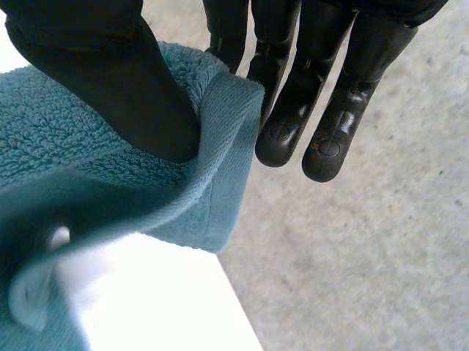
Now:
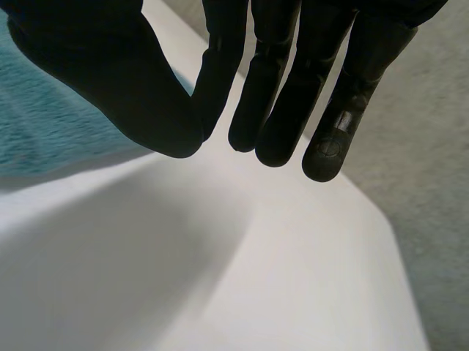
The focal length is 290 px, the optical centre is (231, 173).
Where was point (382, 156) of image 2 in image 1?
[303, 341]
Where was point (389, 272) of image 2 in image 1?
out of view
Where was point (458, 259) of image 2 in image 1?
out of view
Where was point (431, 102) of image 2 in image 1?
[362, 307]
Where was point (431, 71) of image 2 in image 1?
[369, 278]
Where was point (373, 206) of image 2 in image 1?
out of view
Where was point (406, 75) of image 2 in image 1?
[345, 271]
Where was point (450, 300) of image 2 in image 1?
out of view
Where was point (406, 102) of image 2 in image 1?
[339, 297]
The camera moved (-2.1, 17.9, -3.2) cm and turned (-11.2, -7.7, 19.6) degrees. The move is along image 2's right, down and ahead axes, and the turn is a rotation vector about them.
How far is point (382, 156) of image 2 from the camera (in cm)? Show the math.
Same point in image 1: (303, 341)
Lens distortion: small
Without the rotation = (303, 341) rotated by (11.2, 7.7, -19.6) degrees = (380, 242)
Disparity in y = 242 − 156 = 86 px
Pixels from centre = 242 − 173 = 69 px
Depth = (focal length × move down − pixels from centre × move ahead) / disparity = (290 × 17.9 − 69 × (-3.2)) / 86 = (5191 − (-220.8)) / 86 = 5411.8 / 86 = 62.9 cm
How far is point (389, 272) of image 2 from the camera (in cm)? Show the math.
Same point in image 1: out of view, so can't triangulate
Depth ≈ 45.4 cm
